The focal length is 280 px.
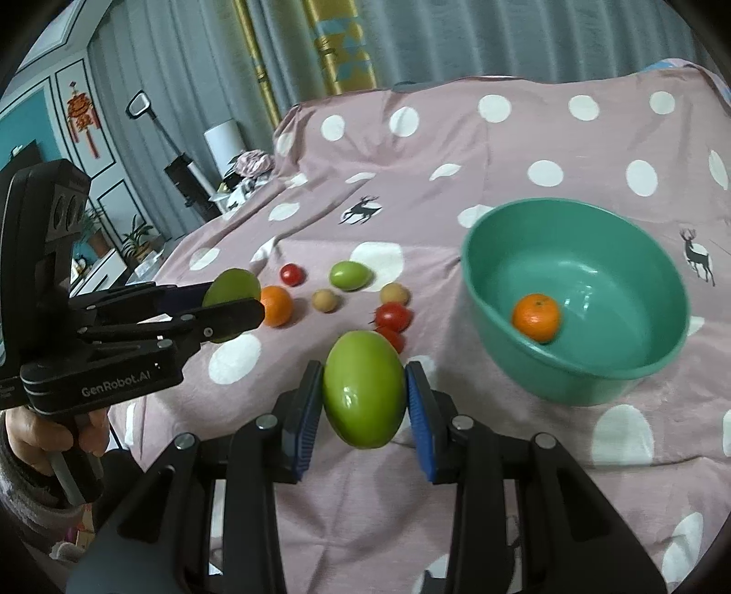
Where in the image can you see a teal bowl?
(667, 293)

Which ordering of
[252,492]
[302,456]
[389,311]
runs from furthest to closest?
[389,311] → [302,456] → [252,492]

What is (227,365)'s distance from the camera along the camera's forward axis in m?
0.28

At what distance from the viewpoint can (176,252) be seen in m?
0.52

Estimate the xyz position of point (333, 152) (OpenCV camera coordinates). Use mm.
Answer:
(-85, -369, 637)

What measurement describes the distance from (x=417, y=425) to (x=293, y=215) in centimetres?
50.7

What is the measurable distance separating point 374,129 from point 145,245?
89.66 inches

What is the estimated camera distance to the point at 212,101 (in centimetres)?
102.6

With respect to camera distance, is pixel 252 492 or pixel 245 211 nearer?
pixel 252 492

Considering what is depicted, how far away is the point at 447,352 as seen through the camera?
0.20 metres

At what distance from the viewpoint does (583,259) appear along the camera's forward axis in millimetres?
234

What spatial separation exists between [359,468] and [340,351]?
86 millimetres

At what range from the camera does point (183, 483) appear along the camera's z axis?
0.05 meters

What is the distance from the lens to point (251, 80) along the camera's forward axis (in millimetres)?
941

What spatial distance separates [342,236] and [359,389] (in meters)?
0.34

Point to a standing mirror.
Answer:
(142, 105)

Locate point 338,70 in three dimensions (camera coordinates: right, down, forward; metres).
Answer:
(-0.108, -0.852, 0.786)

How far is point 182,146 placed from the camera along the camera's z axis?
126.3 cm

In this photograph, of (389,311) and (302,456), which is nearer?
(302,456)

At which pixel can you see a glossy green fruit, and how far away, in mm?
(364, 395), 97 mm
